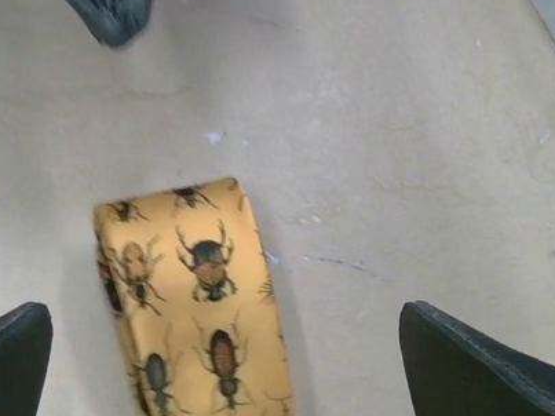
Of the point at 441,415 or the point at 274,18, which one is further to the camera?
the point at 274,18

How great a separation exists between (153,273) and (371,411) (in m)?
0.108

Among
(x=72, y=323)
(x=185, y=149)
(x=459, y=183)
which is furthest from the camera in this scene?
(x=459, y=183)

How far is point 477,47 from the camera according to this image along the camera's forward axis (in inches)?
11.34

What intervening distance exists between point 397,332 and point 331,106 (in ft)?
0.325

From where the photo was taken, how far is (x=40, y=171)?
0.229m

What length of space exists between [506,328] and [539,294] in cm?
2.2

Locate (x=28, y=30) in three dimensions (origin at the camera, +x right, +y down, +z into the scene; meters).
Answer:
(-0.103, -0.073, 0.243)

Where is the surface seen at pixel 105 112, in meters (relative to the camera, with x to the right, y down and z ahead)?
(-0.070, -0.039, 0.241)

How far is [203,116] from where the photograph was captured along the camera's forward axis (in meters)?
0.250

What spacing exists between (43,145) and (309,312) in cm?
12.4

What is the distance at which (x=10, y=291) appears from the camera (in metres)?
0.214

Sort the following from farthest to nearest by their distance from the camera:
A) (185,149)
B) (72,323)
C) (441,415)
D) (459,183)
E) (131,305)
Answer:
(459,183)
(185,149)
(72,323)
(131,305)
(441,415)

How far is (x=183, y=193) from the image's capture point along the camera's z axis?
0.197 meters

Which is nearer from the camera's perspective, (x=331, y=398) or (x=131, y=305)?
(x=131, y=305)

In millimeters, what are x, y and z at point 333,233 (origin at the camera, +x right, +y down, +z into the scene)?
(23, 11, 248)

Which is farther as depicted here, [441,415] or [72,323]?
[72,323]

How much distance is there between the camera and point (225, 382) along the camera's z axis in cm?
18.0

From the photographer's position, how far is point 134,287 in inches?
6.94

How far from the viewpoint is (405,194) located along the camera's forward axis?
0.260 m

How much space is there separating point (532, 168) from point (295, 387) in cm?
14.5

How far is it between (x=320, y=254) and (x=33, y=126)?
0.125m

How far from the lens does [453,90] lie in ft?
0.915
